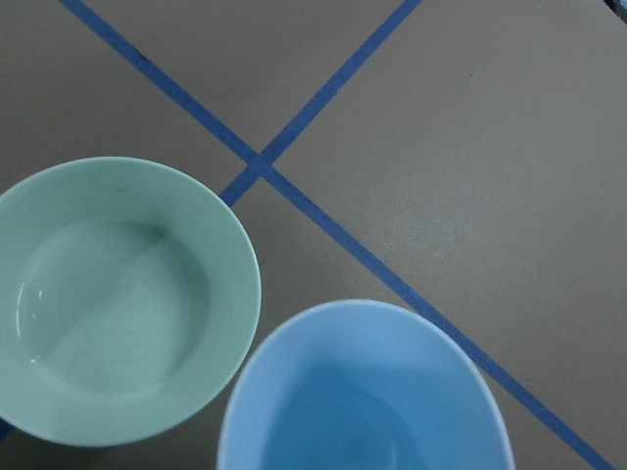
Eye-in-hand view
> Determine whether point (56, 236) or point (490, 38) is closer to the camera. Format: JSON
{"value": "point (56, 236)"}
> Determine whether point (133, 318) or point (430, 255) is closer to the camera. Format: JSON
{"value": "point (133, 318)"}
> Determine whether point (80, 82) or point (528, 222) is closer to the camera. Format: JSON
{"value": "point (80, 82)"}
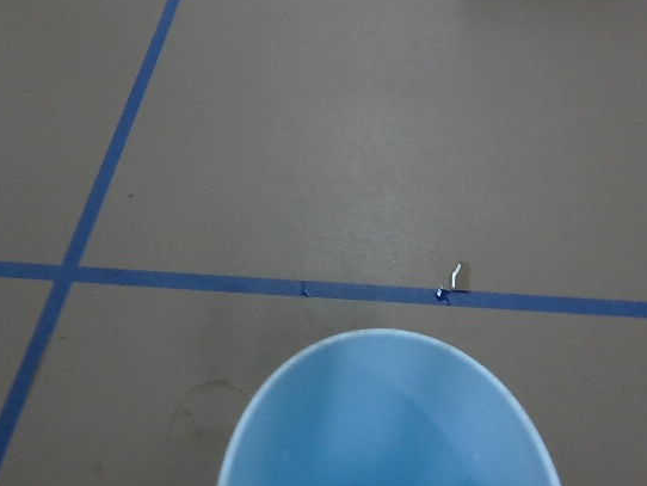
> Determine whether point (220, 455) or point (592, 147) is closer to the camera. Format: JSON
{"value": "point (220, 455)"}
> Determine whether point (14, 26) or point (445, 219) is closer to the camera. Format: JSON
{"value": "point (445, 219)"}
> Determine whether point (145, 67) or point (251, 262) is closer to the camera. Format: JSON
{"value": "point (251, 262)"}
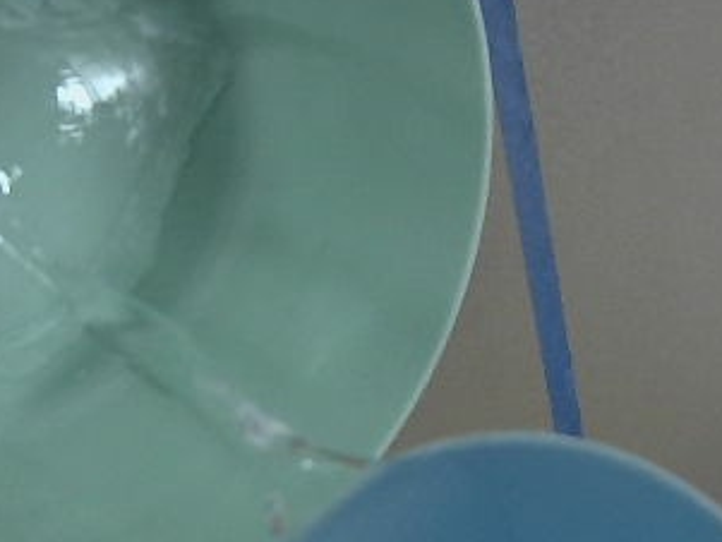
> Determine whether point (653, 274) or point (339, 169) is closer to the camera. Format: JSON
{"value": "point (339, 169)"}
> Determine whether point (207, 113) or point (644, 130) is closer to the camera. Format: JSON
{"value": "point (207, 113)"}
